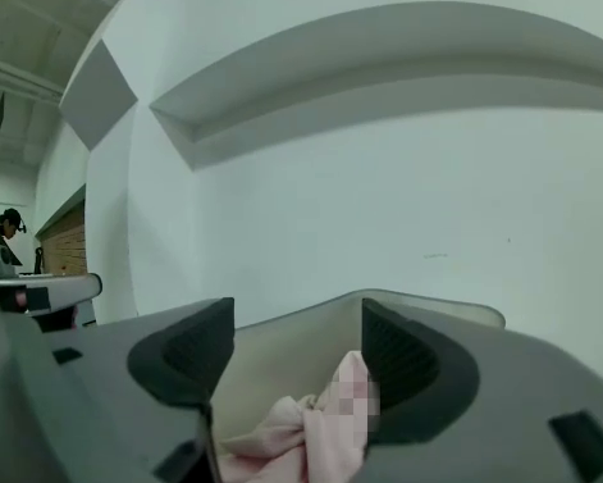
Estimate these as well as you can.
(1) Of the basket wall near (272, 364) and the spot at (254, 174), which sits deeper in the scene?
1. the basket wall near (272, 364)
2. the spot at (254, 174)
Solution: 2
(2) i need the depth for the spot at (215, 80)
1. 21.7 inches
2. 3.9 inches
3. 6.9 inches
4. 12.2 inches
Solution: 4
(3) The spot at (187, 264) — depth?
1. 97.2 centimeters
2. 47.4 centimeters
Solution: 2
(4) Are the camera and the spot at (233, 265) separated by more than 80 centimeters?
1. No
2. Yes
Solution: 1
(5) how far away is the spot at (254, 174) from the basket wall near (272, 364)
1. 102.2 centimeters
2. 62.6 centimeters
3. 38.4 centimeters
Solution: 3
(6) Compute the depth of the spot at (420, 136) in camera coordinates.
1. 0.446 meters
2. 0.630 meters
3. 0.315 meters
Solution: 3
